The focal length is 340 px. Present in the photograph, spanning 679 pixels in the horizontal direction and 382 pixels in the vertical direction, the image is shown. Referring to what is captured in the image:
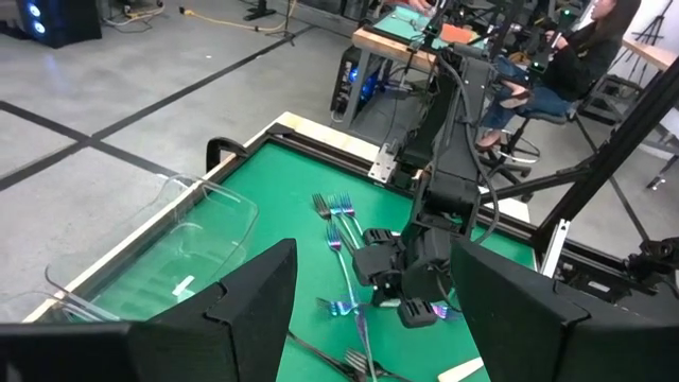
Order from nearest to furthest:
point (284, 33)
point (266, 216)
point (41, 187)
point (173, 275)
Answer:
point (173, 275) < point (266, 216) < point (41, 187) < point (284, 33)

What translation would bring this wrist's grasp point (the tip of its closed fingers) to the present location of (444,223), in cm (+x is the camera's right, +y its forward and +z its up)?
(11.8, 32.6, -1.8)

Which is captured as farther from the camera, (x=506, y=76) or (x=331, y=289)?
(x=506, y=76)

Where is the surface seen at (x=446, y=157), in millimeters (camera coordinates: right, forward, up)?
(133, 443, 47)

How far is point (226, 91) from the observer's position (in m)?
2.763

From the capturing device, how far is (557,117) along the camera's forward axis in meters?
2.276

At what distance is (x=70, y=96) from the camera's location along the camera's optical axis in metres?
2.225

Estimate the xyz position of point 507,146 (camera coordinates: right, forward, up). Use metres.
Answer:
(1.392, 2.895, 0.401)

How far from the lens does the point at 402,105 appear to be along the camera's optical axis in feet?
9.934

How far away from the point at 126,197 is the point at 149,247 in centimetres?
135.9

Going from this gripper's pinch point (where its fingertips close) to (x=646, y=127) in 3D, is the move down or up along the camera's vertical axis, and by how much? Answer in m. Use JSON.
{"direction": "up", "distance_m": 0.141}

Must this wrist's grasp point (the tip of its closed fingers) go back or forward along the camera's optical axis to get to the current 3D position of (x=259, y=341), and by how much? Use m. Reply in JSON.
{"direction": "back", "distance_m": 0.038}

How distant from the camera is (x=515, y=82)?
210.3 cm

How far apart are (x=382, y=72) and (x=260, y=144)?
7.709 feet

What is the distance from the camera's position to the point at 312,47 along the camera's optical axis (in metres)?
3.989

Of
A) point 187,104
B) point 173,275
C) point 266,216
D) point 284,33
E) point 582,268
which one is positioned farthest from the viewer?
point 284,33

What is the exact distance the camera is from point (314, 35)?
14.231ft

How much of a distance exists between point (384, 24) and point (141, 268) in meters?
2.061

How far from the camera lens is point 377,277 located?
0.479m

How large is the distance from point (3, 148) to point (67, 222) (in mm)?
673

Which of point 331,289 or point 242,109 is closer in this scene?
point 331,289

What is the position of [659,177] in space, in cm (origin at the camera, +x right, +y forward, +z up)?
(318.7, 342.6, 16.7)

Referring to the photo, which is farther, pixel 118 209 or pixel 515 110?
pixel 515 110

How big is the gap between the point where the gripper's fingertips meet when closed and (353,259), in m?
0.401

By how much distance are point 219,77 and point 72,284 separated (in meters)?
2.751

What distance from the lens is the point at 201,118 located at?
239.1cm

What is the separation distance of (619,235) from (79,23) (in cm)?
452.5
